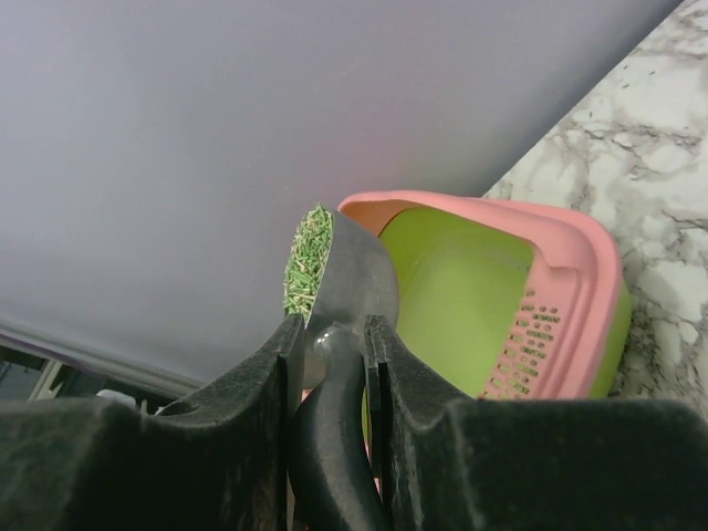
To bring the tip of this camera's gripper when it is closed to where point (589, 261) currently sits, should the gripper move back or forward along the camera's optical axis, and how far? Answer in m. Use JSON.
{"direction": "forward", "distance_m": 0.149}

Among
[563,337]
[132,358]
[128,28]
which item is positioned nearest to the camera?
[563,337]

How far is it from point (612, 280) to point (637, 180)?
167 mm

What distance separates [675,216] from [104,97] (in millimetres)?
596

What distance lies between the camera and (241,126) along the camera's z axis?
0.537 meters

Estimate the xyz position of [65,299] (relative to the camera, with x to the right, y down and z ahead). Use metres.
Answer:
(-0.478, 0.052, 0.710)

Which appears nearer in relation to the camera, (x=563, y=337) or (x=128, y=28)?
(x=563, y=337)

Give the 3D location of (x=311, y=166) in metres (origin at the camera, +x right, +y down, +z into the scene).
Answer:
(-0.059, -0.134, 0.579)

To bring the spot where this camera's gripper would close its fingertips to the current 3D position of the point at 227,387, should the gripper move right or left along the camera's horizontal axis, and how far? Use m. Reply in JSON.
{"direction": "left", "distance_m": 0.018}

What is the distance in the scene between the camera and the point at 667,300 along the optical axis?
0.332 metres

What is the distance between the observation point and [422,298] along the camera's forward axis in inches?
23.10

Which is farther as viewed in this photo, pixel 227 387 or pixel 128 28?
pixel 128 28

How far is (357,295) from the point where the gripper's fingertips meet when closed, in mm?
24

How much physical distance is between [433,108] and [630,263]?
290 millimetres

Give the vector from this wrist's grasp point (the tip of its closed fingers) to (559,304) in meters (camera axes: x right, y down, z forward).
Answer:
(0.148, 0.008, 0.152)

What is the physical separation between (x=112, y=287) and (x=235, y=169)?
0.311 metres

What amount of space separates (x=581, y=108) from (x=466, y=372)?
0.329 m

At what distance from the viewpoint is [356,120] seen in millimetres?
540

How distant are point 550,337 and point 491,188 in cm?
32.2

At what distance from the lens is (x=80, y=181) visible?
569mm

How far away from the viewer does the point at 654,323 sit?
33.3 centimetres

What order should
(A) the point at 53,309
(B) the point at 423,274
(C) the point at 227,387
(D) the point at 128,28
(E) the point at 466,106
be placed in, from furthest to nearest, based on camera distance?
1. (A) the point at 53,309
2. (B) the point at 423,274
3. (E) the point at 466,106
4. (D) the point at 128,28
5. (C) the point at 227,387

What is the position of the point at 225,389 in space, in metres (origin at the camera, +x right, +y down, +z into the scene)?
(-0.025, 0.023, 0.083)

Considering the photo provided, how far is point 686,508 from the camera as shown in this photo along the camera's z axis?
0.100 ft

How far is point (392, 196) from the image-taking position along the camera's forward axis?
1.537ft

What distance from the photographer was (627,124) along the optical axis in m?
0.434

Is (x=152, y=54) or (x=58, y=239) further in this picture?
(x=58, y=239)
